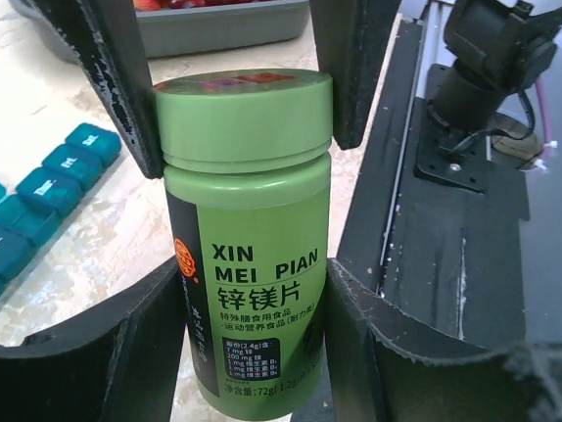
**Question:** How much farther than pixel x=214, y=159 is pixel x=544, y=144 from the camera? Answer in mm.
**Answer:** 327mm

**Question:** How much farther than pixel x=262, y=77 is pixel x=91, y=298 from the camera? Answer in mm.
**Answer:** 162mm

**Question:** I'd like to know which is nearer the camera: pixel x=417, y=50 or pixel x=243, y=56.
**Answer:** pixel x=243, y=56

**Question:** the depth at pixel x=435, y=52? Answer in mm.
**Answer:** 517mm

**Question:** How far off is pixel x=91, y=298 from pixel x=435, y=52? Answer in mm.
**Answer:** 509mm

